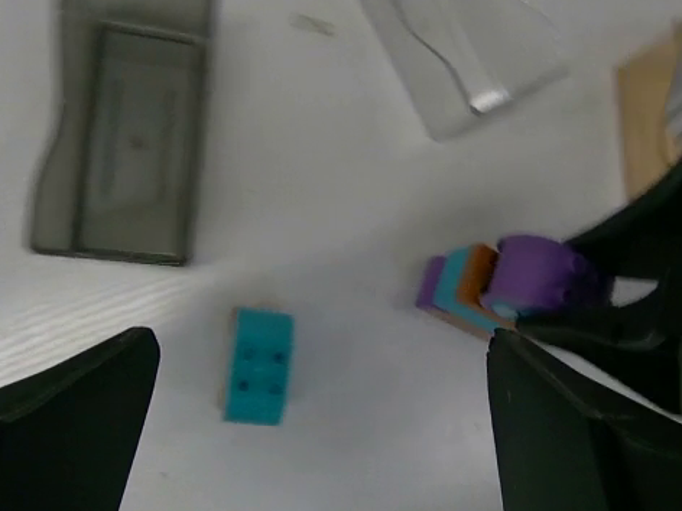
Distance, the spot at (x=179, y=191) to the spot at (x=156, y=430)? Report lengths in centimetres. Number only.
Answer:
14.9
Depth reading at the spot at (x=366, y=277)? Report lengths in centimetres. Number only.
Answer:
38.1
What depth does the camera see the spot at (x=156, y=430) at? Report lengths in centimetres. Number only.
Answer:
33.8
